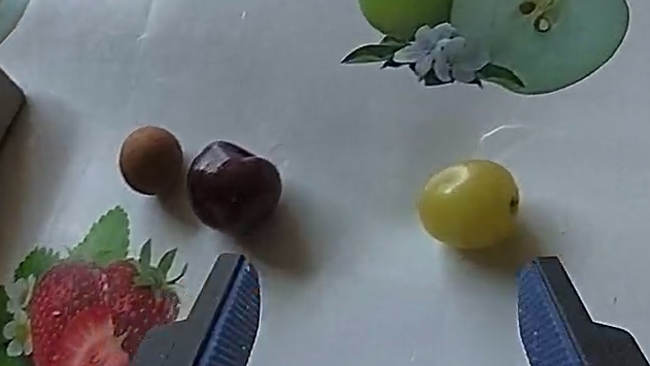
If the dark cherry seen at <233, 186> were shoved sideways into the yellow-green grape seen at <468, 204>, which side of the dark cherry seen at <233, 186> would take the hit, right or left, as the camera sees it? Right
In standard pixel coordinates, does the dark cherry seen at <233, 186> have a smaller x-coordinate than the yellow-green grape seen at <468, 204>? Yes
